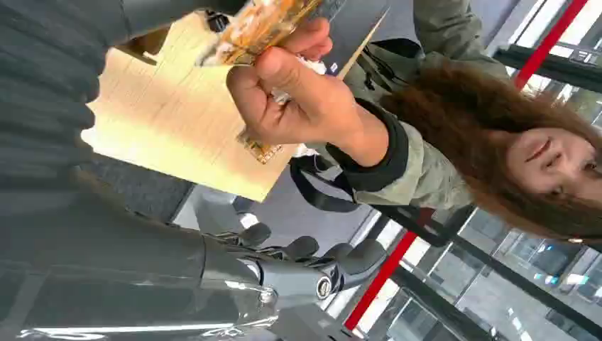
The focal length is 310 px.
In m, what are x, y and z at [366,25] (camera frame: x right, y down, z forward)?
(0.124, -0.281, 0.585)

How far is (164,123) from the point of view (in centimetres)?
41.3

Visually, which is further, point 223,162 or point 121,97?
point 223,162

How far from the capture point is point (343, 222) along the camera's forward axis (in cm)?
309.2

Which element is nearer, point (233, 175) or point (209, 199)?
point (233, 175)

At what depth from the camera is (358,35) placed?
1.914 feet

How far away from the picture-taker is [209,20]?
1.230ft

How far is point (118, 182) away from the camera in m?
1.209

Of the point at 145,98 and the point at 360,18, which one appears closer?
the point at 145,98

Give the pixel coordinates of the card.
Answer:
(259, 25)

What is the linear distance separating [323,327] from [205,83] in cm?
99.5

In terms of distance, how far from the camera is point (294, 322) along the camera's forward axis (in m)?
1.112

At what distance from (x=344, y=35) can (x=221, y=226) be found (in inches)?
42.38

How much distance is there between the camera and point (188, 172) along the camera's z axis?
1.581 ft

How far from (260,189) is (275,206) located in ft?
4.833

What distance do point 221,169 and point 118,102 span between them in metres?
0.202

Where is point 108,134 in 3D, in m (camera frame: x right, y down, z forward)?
(-0.234, -0.046, 0.370)

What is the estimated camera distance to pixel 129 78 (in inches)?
13.93
